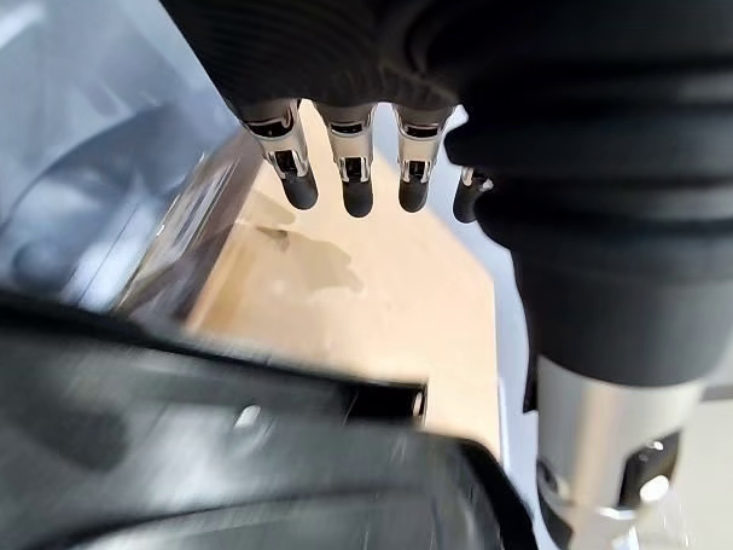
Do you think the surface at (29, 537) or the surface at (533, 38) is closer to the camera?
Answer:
The surface at (533, 38).
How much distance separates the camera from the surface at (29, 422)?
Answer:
12.8 centimetres.
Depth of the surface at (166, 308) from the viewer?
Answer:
17.2 centimetres.
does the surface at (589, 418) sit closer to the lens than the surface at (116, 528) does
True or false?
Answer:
True.
